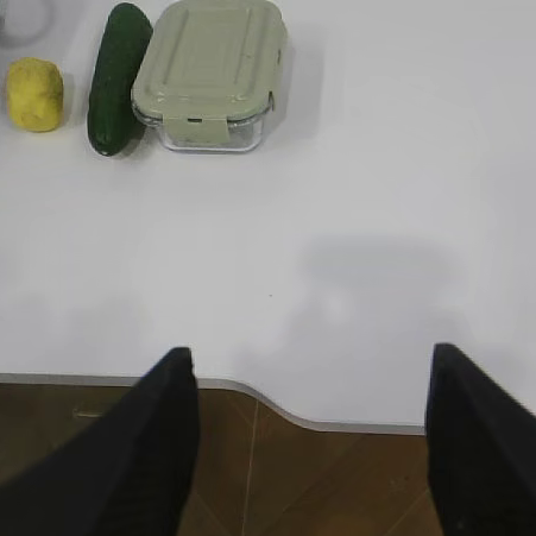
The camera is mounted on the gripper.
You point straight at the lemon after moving 8 in left and 0 in up.
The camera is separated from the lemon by 18 in.
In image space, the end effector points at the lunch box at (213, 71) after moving up.
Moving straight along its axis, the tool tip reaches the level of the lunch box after 14 in.
